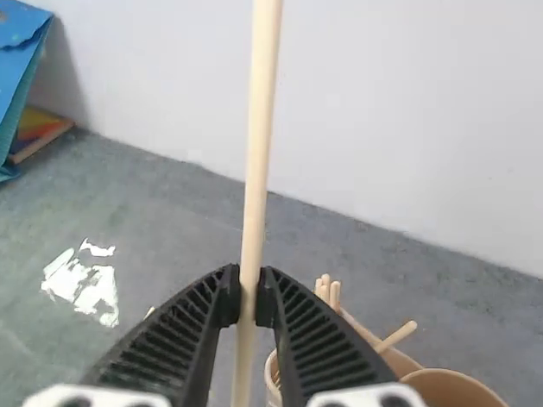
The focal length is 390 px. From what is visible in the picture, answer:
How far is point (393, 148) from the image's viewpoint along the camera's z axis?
0.492m

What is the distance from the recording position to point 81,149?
0.632 m

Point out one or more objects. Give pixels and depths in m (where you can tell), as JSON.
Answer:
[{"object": "pale wall", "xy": [427, 101], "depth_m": 0.438}, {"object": "stacked paper cups", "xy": [460, 389]}, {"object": "single wooden chopstick", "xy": [257, 127]}]

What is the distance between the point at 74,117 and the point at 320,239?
0.472 meters

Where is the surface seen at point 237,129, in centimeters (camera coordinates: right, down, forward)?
(-4.8, -10.6, 56.2)

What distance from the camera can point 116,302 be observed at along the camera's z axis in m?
0.445

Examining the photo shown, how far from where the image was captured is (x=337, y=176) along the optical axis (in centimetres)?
55.1

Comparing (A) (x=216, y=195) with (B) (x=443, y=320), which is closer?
(B) (x=443, y=320)

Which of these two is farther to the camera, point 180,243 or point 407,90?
point 180,243

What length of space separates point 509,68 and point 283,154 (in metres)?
0.288

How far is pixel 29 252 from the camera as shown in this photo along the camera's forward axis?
0.490m

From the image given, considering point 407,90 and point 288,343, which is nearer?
point 288,343

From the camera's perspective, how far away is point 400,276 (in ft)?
1.594

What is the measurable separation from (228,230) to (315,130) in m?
0.177

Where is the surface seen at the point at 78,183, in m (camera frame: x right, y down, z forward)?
(-0.281, -0.030, 0.578)

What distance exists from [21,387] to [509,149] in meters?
0.569

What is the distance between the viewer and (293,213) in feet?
1.810

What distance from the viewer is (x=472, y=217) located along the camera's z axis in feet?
1.687
